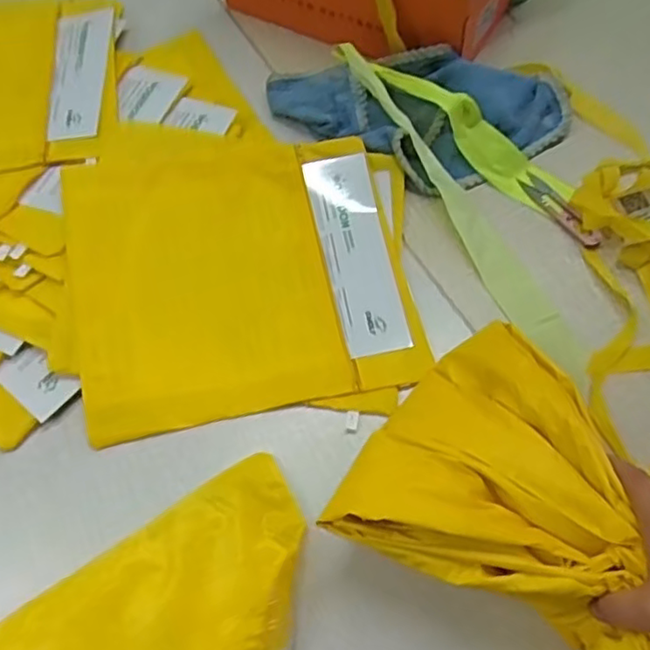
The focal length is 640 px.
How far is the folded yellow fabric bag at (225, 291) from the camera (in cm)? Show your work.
Endpoints: (71, 314), (401, 259)
Real size: about 30.0 cm
Apparent size = sqrt((401 - 71)^2 + (314 - 259)^2) = 335 px
Distance = focal length * real size / apparent size = 640 * 30.0 / 335 = 57.3 cm
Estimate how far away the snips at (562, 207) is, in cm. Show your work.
Endpoints: (525, 178), (597, 247)
Real size: about 9.6 cm
Apparent size = sqrt((597 - 525)^2 + (247 - 178)^2) = 100 px
Distance = focal length * real size / apparent size = 640 * 9.6 / 100 = 61.4 cm
